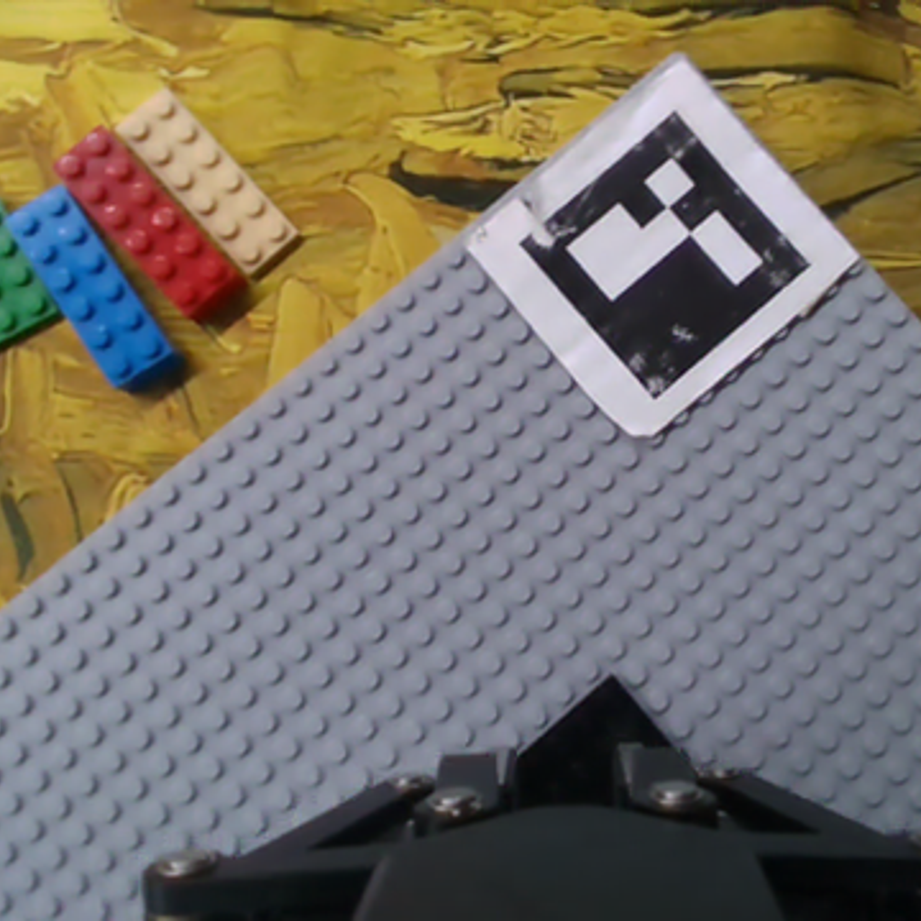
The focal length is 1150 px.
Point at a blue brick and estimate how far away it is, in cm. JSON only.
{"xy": [121, 333], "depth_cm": 27.1}
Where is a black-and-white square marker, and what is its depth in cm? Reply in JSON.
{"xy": [661, 246], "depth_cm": 28.1}
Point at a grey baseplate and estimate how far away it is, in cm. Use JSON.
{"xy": [420, 553], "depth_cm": 27.5}
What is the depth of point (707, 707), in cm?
27.1
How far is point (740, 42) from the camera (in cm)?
28.5
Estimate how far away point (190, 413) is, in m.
0.28
